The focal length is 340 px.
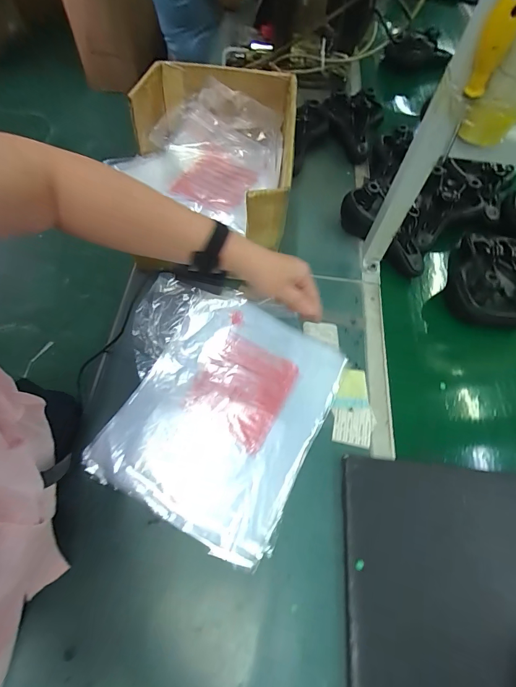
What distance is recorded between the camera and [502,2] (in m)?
0.383

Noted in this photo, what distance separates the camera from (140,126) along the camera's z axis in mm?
712

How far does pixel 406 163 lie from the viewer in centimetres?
61.8

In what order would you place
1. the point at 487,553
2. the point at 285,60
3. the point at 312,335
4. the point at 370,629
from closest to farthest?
1. the point at 370,629
2. the point at 487,553
3. the point at 312,335
4. the point at 285,60

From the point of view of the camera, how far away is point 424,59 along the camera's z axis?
3.857 feet

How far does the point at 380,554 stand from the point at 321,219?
741 mm

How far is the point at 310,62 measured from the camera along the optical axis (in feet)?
3.298

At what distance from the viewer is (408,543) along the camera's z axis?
20.77 inches

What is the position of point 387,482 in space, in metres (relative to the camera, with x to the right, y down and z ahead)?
(0.211, 0.228, 0.561)

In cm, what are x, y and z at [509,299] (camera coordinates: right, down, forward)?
(50.8, -8.9, 69.4)

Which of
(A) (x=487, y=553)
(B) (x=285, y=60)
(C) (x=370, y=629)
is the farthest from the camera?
(B) (x=285, y=60)

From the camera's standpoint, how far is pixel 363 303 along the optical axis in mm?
738

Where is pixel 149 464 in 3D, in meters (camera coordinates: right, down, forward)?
(-0.174, 0.193, 0.549)

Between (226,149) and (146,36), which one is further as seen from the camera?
(146,36)

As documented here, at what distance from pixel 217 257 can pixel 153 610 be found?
48.7cm

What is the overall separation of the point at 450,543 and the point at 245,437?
0.352m

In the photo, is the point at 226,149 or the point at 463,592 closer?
the point at 463,592

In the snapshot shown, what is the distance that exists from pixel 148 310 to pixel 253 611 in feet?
1.688

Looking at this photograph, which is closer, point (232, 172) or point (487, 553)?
point (487, 553)

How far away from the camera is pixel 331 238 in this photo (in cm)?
86.8

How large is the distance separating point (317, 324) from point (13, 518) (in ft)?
1.872

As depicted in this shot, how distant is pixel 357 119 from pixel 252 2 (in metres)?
0.746

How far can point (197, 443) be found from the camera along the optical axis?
57.8cm
